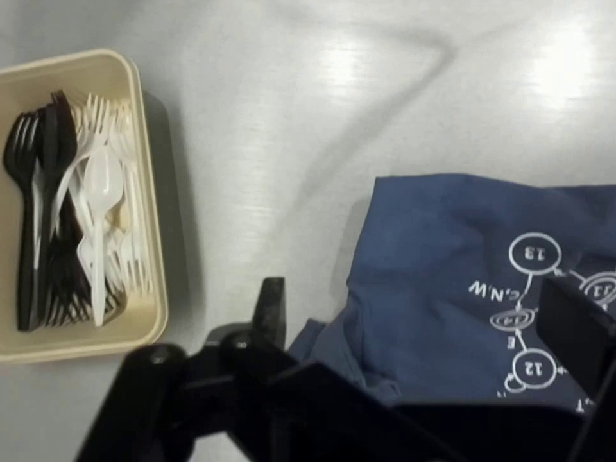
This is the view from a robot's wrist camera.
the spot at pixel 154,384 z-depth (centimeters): 9.9
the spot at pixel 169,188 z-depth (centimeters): 39.4
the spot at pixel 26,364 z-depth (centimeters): 40.8
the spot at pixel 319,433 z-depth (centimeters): 8.3
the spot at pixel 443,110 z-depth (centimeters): 35.5
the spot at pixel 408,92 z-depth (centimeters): 35.9
